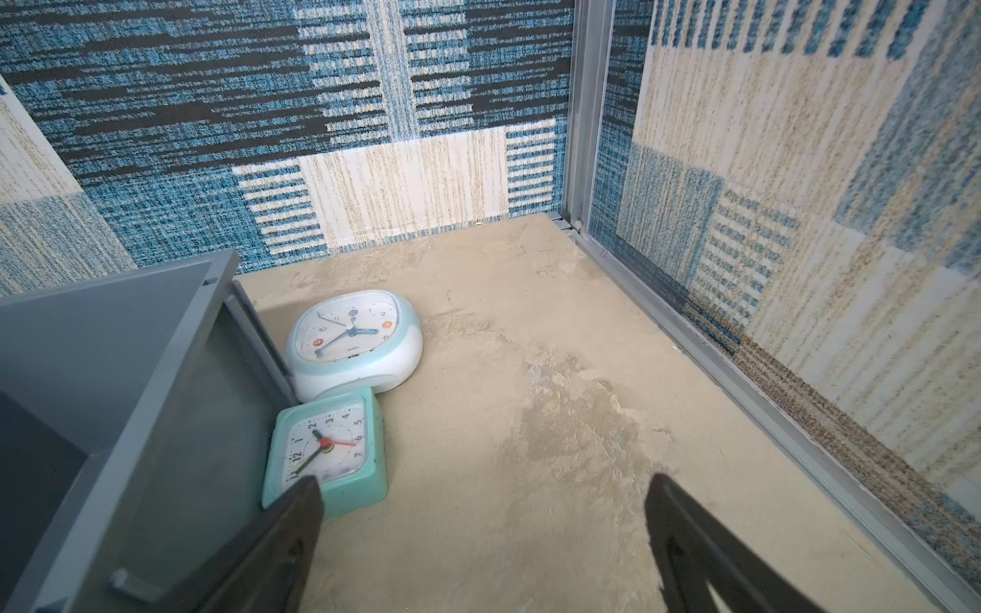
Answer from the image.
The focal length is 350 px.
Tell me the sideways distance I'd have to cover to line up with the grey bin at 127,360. Roughly 0.227 m left for the grey bin at 127,360.
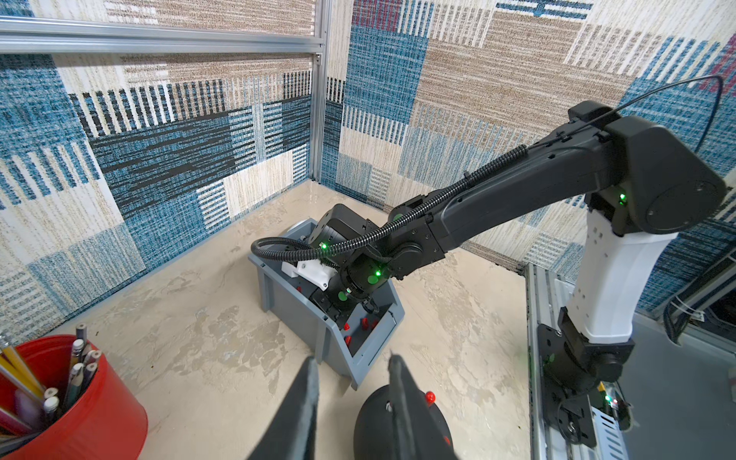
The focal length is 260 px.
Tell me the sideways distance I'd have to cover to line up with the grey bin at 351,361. Roughly 0.007 m left for the grey bin at 351,361.
